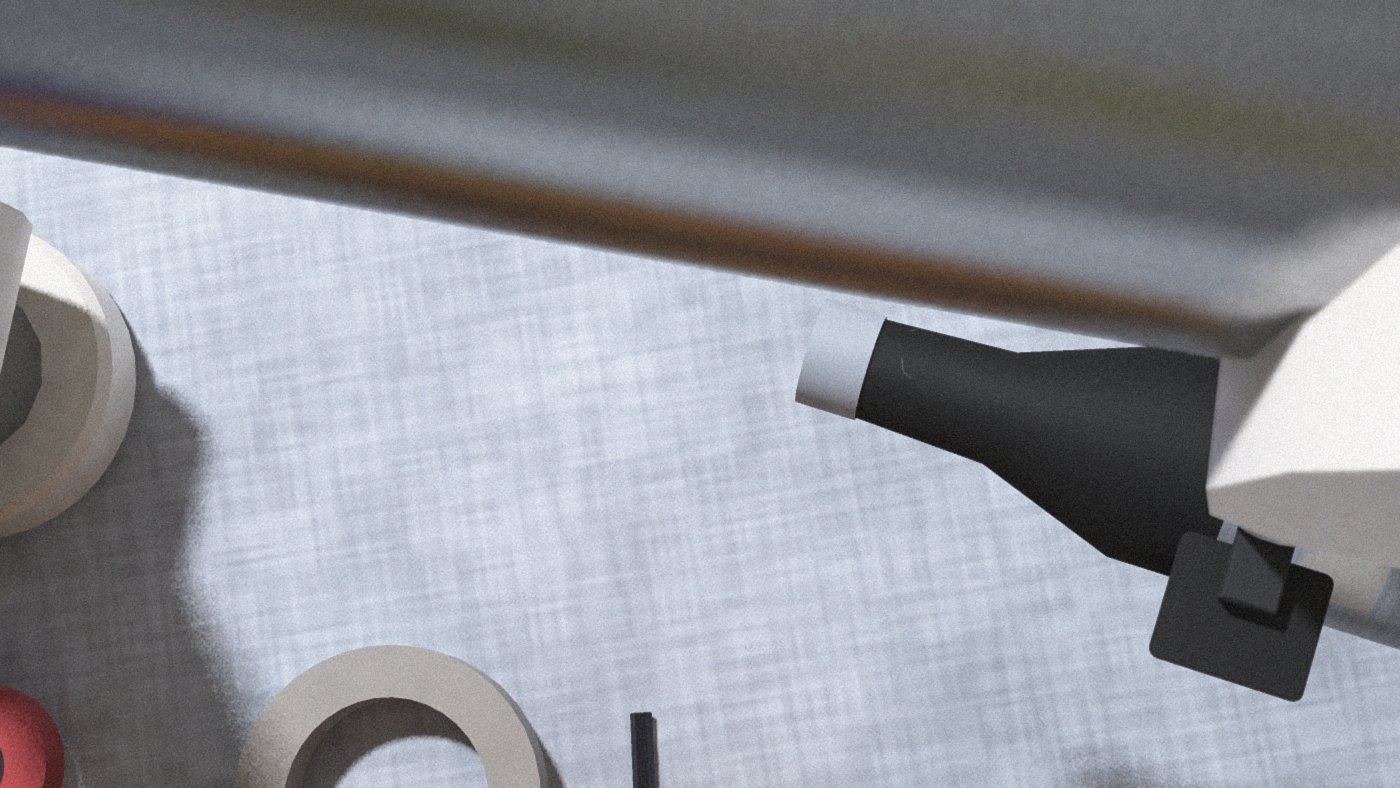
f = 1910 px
Work out how far the surface at 573,637 is from the camera's viewpoint. 732 millimeters
I need the depth offset of the surface at 366,685 relative to the surface at 1017,2, please. 520 millimeters
How far is the surface at 573,637 located from the surface at 1017,2? 566 millimeters
Camera distance of the surface at 278,183? 209 millimeters
If I'm looking through this camera, how far away is the surface at 73,267? 734 millimeters
Quick one: depth of the surface at 837,294? 751 millimeters
